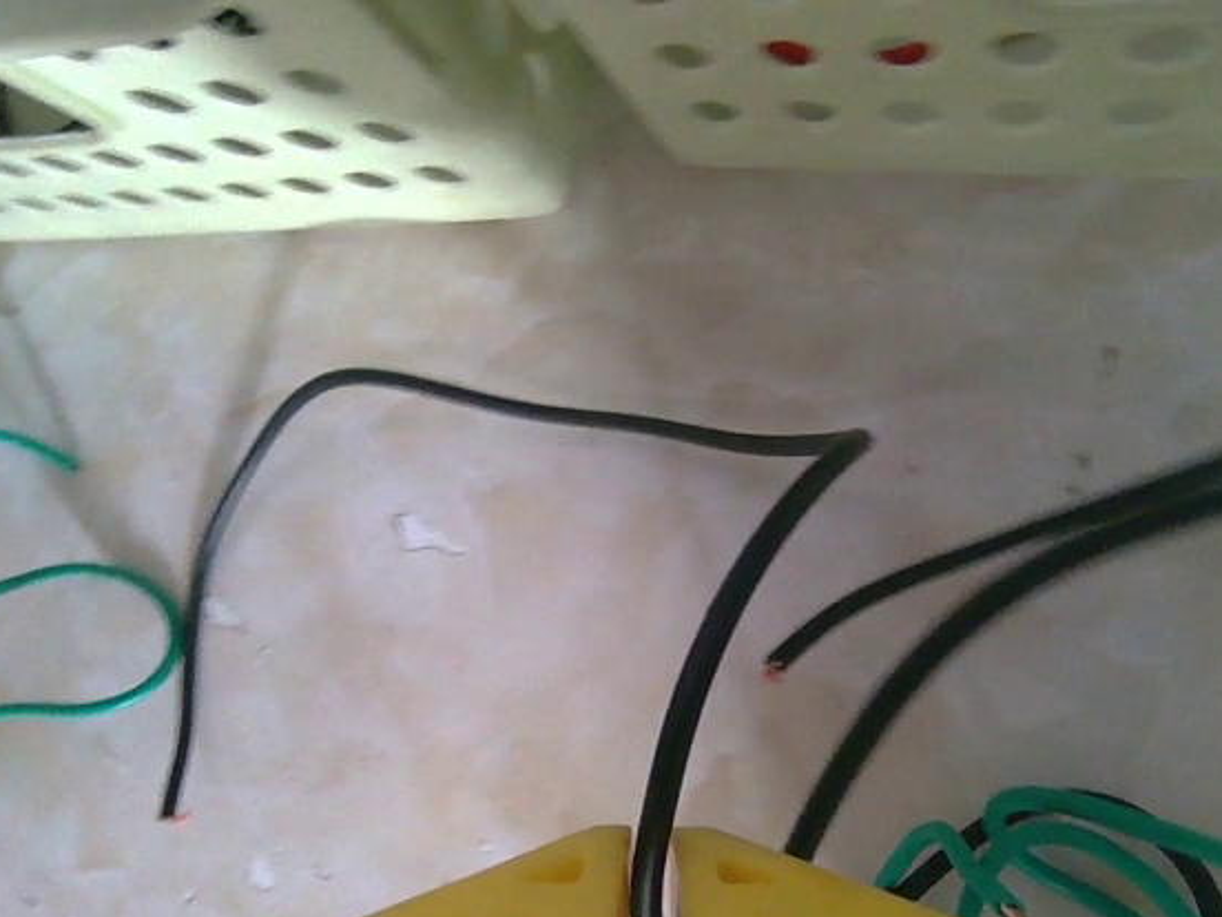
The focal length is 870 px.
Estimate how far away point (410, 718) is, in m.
0.169
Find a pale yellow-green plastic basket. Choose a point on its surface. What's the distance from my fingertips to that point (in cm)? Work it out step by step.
Where the fingertips would meet: at (652, 870), depth ~ 9.3 cm
Pale yellow-green plastic basket: at (264, 111), depth ~ 13.0 cm
Ahead = object depth - fingertip depth = 13.0 - 9.3 = 3.7 cm
Right of the fingertips ~ -5.8 cm
Down from the fingertips ~ -10.0 cm
Total distance = sqrt(ahead**2 + right**2 + down**2) = sqrt(3.7**2 + (-5.8)**2 + (-10.0)**2) = 12.1 cm
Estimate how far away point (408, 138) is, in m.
0.136
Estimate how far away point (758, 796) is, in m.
0.145
